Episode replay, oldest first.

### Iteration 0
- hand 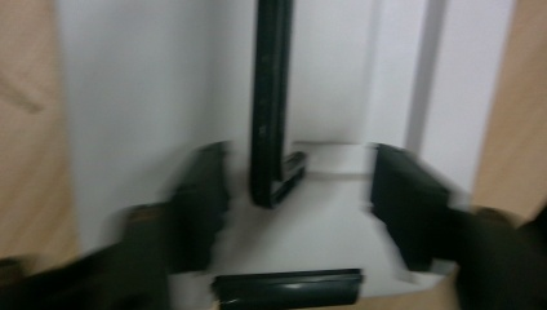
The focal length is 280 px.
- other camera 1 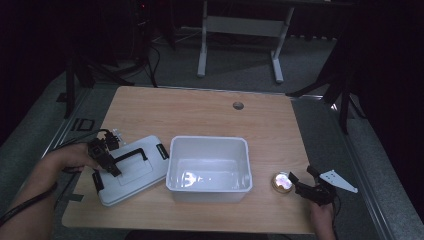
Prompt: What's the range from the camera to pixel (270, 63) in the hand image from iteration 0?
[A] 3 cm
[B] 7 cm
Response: B


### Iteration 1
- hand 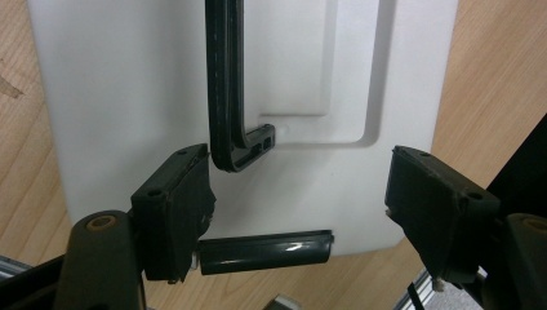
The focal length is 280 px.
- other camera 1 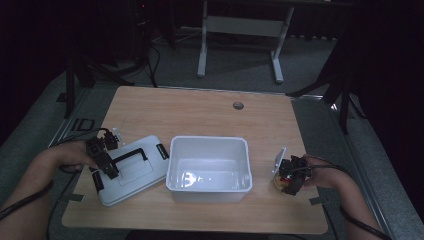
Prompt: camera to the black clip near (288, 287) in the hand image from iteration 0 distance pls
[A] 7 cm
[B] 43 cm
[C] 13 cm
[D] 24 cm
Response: C

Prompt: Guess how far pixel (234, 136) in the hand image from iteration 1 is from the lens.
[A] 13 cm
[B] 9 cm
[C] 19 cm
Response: B


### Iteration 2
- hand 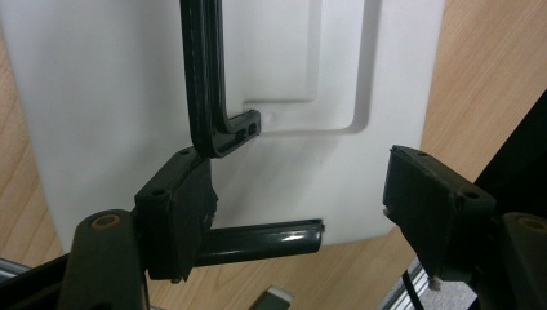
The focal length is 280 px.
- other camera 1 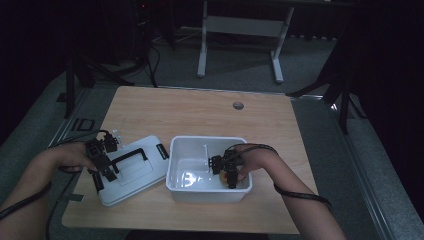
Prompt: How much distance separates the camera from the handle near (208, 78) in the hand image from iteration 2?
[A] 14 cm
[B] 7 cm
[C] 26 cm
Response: B

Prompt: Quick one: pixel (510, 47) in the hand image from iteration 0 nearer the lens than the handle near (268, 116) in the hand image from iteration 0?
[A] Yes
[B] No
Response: B

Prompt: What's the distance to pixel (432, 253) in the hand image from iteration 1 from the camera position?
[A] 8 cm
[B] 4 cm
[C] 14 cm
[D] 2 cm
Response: A

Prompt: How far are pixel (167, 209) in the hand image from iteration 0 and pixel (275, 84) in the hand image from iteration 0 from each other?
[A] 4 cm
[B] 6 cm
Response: A

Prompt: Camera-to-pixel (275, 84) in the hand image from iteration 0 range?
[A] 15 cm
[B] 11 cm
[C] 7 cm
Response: C

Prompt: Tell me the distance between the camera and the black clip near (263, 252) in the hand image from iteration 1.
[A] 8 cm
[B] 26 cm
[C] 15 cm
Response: C

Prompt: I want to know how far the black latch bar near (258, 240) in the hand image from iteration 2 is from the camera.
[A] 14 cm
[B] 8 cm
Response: A

